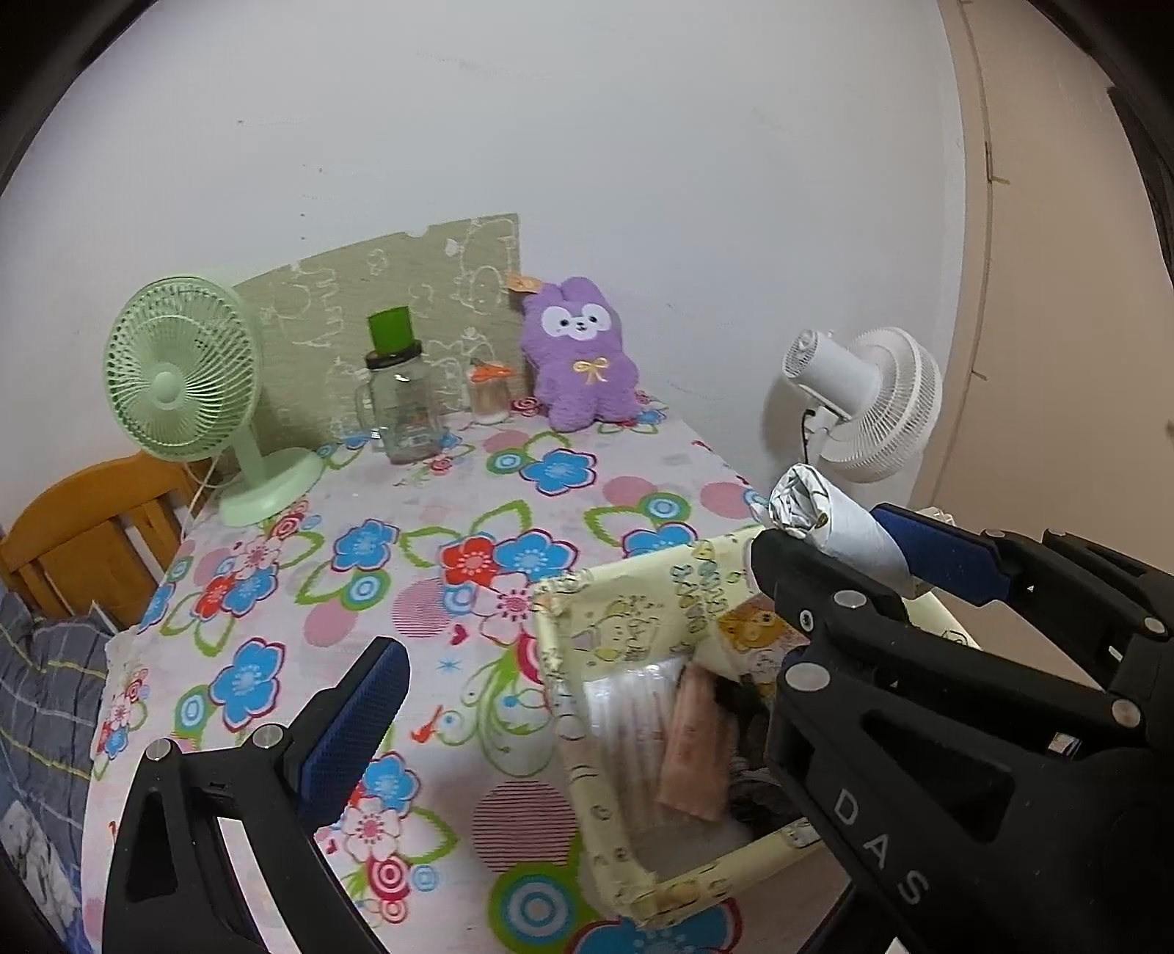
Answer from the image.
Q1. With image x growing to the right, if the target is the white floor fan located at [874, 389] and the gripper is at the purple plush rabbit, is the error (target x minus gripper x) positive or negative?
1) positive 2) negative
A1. 1) positive

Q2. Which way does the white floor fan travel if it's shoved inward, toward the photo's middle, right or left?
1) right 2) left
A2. 2) left

